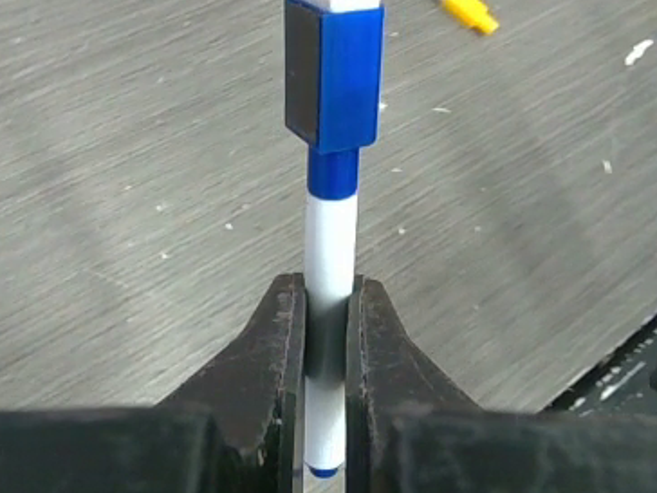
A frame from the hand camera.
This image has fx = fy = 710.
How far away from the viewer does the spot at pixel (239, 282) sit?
34 cm.

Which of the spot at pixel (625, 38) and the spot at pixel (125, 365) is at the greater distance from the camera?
The spot at pixel (625, 38).

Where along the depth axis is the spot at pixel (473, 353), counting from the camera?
39 cm.

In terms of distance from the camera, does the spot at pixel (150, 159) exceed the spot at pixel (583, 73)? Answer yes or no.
No.

